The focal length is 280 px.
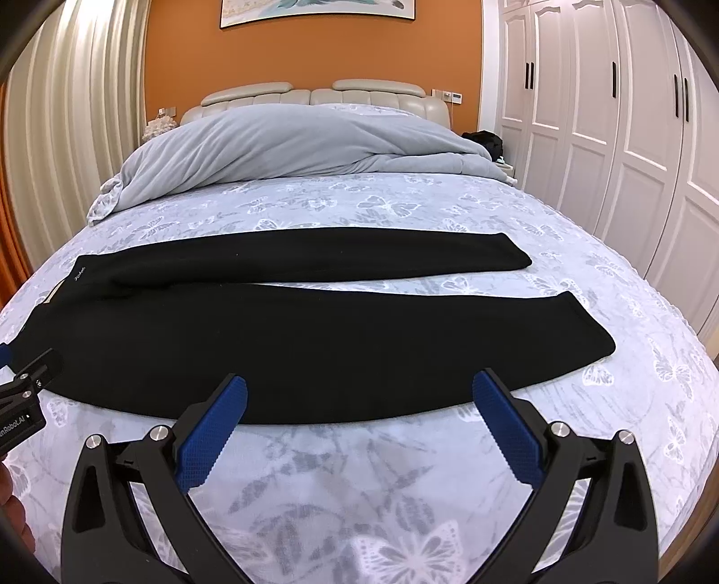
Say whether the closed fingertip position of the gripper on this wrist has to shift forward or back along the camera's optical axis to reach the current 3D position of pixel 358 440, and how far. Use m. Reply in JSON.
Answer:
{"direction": "forward", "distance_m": 0.043}

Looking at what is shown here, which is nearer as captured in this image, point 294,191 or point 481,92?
point 294,191

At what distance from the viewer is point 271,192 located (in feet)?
2.221

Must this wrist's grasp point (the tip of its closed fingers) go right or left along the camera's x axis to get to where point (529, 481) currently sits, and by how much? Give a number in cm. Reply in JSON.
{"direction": "right", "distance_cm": 5.1}

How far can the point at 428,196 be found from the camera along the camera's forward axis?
65.8 centimetres

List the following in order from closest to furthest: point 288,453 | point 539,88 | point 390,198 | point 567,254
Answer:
point 288,453 → point 567,254 → point 390,198 → point 539,88

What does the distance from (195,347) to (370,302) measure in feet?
0.598

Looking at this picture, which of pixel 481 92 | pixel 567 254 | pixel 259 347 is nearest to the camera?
pixel 259 347

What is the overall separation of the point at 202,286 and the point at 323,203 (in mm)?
355

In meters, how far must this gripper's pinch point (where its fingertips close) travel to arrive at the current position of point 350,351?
0.106

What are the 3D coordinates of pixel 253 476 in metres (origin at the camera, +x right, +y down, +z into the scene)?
(-0.070, 0.123, 0.144)

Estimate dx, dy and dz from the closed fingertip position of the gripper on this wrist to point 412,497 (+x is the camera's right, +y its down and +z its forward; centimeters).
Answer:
(3.4, 9.4, 0.7)

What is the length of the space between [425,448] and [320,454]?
0.073m

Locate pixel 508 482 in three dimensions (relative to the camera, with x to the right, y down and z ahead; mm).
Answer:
(104, 132, 136)

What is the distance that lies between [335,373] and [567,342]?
248 mm

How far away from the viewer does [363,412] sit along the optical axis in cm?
18.8

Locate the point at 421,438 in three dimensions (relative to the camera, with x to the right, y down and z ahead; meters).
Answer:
(0.046, 0.105, 0.173)

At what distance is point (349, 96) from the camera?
4.460ft

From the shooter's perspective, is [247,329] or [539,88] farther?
[539,88]

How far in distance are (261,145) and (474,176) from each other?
77.7 cm

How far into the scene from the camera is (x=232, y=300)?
0.927 feet

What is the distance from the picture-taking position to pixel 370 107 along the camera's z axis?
128.6 centimetres

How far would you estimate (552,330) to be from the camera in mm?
250

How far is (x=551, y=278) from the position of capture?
1.151 ft

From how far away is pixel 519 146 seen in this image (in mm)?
1494

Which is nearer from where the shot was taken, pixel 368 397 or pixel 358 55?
pixel 368 397

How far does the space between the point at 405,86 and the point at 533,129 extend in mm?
885
